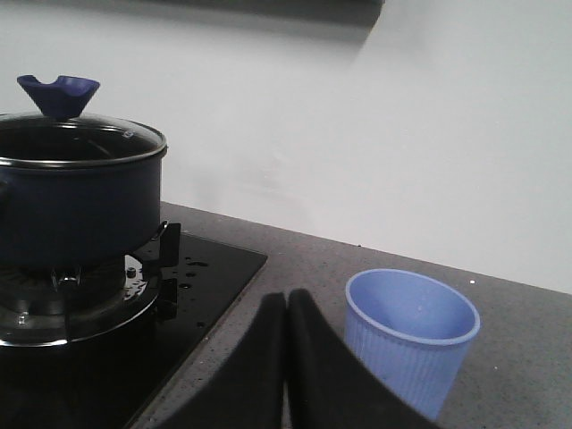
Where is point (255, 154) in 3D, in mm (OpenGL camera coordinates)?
(-49, 73, -621)

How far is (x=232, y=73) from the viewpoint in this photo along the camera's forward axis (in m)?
0.593

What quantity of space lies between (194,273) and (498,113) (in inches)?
15.85

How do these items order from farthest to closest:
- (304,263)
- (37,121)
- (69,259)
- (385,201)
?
(385,201)
(304,263)
(37,121)
(69,259)

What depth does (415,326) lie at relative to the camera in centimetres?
32.0

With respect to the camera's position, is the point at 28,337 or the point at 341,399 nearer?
the point at 341,399

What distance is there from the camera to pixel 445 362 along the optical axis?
0.250 m

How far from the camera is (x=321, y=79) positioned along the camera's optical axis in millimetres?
566

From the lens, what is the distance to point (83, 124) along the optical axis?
0.391 metres

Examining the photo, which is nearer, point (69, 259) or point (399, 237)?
point (69, 259)

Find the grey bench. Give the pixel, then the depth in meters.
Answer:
[527, 357], 0.419 meters

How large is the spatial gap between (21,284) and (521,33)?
56.3 centimetres

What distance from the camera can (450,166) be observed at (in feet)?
1.837

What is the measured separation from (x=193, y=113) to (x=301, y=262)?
266mm

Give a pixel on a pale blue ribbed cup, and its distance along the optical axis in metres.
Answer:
(410, 339), 0.240 metres

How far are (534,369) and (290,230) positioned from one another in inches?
13.48

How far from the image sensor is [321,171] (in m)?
0.604

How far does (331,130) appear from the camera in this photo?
58.3 cm

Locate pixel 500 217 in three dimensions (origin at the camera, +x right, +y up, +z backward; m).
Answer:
(0.270, -0.016, -0.565)
